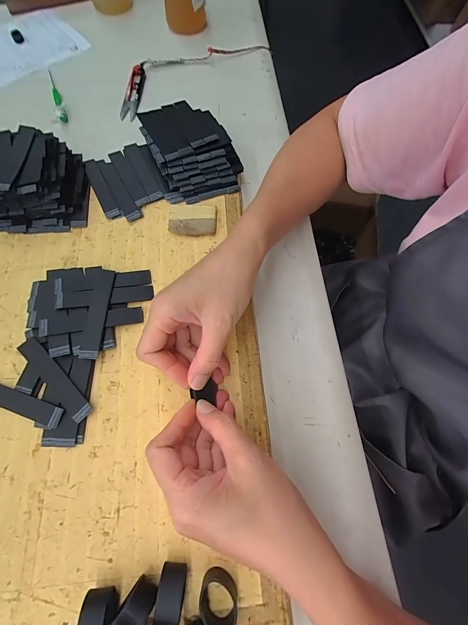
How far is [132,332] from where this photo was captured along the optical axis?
27.5 centimetres

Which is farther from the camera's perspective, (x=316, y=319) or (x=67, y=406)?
(x=316, y=319)

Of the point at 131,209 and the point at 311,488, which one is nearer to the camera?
the point at 311,488

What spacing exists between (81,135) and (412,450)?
610 mm

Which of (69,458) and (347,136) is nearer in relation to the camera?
(69,458)

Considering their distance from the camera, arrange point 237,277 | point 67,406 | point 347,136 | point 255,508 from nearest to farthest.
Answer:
point 255,508, point 237,277, point 67,406, point 347,136

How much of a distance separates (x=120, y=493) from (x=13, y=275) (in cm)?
24.6

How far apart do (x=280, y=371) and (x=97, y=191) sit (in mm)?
299

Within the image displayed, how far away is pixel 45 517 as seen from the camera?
22.1 cm

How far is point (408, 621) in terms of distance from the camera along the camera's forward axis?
0.18 m

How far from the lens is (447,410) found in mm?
214

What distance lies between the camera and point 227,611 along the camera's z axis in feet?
0.66

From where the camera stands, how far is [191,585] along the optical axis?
20.7 cm

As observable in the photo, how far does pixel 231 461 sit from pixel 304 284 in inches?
7.73

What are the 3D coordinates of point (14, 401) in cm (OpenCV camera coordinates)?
(-19.9, 8.1, 24.8)

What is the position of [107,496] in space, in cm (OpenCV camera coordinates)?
(-10.5, 15.2, 22.7)

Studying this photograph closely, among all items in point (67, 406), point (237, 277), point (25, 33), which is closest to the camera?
point (237, 277)

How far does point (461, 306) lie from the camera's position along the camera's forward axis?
0.20 metres

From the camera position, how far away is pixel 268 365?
0.28 metres

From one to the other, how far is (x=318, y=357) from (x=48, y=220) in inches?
13.20

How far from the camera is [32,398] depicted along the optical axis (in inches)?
9.76

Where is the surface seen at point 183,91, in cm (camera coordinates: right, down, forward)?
(-7.9, -34.5, 42.8)

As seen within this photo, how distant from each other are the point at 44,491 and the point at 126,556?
0.09 meters
